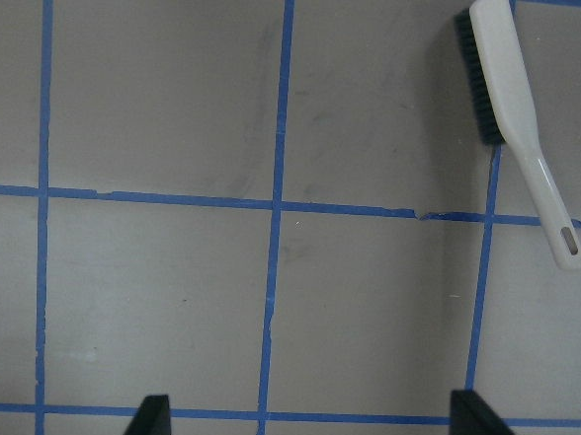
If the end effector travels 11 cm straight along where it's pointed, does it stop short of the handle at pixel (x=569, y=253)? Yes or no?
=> yes
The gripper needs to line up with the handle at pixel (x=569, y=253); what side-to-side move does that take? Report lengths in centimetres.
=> right 26.2 cm
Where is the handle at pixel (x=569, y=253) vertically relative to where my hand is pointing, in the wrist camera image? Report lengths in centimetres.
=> up 1.8 cm
